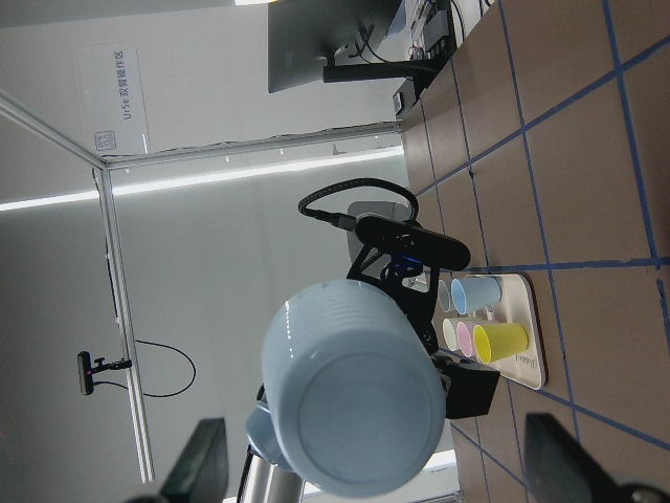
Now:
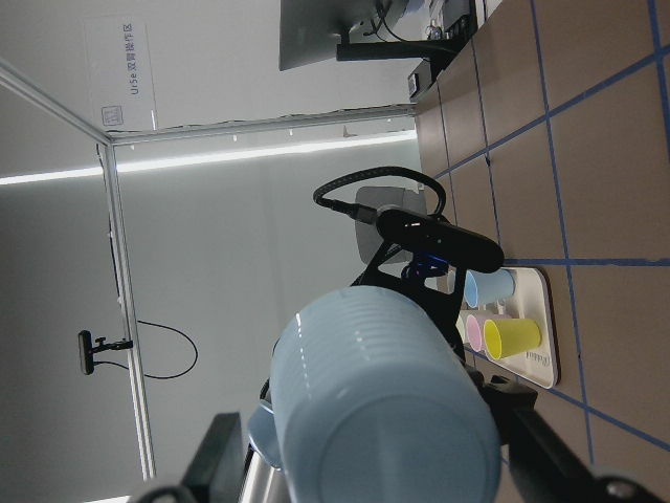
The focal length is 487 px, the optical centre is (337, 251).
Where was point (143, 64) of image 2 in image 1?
[135, 90]
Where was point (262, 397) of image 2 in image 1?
[259, 398]
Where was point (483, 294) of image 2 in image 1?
[471, 302]
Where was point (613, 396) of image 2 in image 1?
[597, 393]
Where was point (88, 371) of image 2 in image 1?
[88, 392]
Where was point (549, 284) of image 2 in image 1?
[532, 288]
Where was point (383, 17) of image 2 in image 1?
[367, 40]
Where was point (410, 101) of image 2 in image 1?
[396, 118]
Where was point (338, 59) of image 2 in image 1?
[325, 80]
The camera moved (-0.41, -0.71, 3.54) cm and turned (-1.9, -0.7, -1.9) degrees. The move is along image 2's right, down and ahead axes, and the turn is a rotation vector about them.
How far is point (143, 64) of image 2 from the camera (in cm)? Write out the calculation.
Match in image 1: (135, 90)
Lens distortion: small
With the camera's turn undone = (135, 90) rotated by (1.9, 0.7, 1.9) degrees = (145, 66)
Disparity in x = 145 − 143 = 2 px, too small to triangulate
Depth by eye ≈ 251.8 cm
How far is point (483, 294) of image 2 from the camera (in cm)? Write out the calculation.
Match in image 1: (471, 302)
Lens distortion: small
With the camera's turn undone = (471, 302) rotated by (1.9, 0.7, 1.9) degrees = (475, 290)
Disparity in x = 475 − 483 = -8 px, too small to triangulate
Depth by eye ≈ 97.8 cm
